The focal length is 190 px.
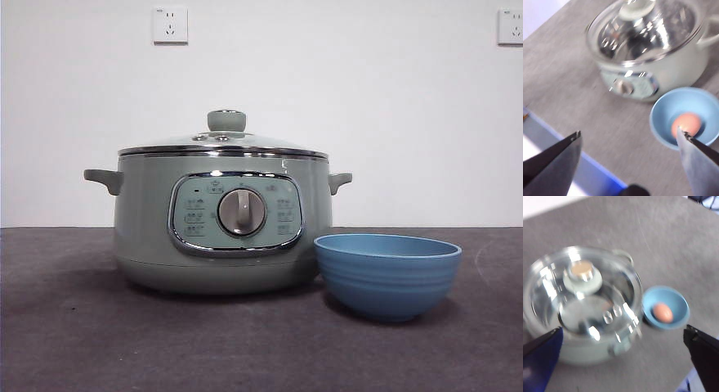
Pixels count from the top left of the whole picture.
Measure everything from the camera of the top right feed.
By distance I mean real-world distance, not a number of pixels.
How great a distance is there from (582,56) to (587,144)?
31.0 cm

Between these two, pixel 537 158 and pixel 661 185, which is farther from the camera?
pixel 661 185

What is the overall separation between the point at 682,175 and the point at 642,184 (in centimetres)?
7.1

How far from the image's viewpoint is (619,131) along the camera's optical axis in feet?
1.376

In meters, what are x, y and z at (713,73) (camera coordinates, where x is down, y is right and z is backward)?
(-0.055, 0.206, -0.420)

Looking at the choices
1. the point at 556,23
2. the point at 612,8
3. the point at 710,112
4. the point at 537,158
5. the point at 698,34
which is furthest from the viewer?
the point at 556,23

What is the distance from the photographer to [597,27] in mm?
428

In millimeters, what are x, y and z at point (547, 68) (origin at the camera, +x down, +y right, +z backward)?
(-95, -238, -646)

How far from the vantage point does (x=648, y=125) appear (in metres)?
0.402

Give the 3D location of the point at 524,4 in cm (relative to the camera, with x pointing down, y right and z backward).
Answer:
(-62.7, -63.9, -132.3)

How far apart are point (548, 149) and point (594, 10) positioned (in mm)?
772

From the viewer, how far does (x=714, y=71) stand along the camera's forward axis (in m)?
0.421

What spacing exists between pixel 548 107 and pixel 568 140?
18.02 inches

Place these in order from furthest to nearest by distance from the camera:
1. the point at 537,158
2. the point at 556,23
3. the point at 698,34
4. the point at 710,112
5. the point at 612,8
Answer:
the point at 556,23, the point at 612,8, the point at 710,112, the point at 698,34, the point at 537,158

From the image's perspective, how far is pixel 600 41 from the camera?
1.367ft

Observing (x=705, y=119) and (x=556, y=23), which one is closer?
(x=705, y=119)

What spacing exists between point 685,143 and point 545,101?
0.509m

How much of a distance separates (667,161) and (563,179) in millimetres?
280

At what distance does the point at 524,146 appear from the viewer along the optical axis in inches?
19.08

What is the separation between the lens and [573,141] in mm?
112

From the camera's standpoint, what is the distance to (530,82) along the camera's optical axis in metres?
0.634

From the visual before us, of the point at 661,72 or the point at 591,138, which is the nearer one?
the point at 661,72

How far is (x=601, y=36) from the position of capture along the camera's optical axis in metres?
0.426
